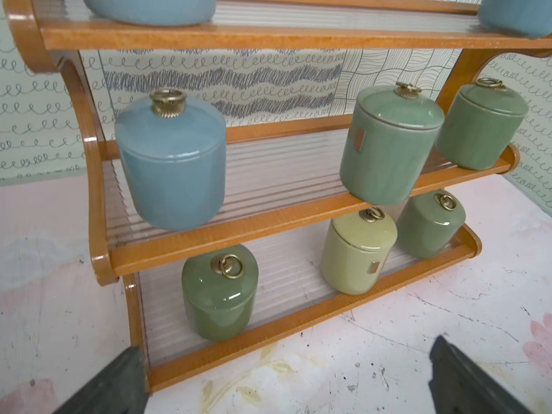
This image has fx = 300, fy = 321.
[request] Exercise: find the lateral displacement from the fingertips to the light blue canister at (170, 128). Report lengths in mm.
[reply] left by 79 mm
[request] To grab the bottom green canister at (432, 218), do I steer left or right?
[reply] right
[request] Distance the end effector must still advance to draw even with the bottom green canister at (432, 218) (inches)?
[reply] 10.9 in
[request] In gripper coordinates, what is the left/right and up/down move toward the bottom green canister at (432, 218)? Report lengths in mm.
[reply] right by 190 mm; down by 116 mm
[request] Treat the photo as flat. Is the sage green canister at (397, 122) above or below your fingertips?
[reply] above
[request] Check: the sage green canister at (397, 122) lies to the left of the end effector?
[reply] no
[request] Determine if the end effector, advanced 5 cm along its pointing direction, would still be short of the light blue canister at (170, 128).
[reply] yes
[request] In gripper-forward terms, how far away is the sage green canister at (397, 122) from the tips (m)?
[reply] 0.182 m
